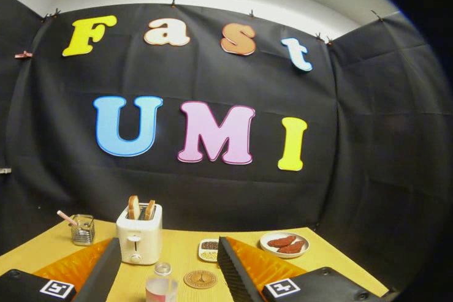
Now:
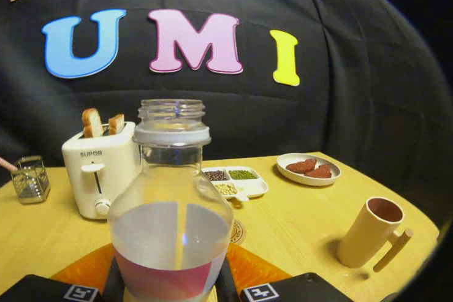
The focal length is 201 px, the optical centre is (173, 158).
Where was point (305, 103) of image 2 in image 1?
[306, 184]
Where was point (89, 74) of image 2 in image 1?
[131, 155]
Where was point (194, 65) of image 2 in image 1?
[212, 157]
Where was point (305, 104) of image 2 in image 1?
[306, 184]
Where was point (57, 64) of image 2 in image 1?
[106, 140]
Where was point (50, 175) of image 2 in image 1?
[96, 227]
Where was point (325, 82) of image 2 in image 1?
[329, 160]
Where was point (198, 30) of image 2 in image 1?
[219, 124]
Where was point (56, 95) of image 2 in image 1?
[103, 167]
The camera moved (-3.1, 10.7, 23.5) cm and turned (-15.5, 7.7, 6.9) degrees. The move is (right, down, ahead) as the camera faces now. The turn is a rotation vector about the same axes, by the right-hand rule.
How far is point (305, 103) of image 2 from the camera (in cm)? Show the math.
In image 1: (306, 184)
Lens distortion: too large to triangulate
Depth by eye ≈ 74.2 cm
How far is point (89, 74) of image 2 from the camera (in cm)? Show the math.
In image 1: (131, 155)
Lens distortion: too large to triangulate
Depth by eye ≈ 57.1 cm
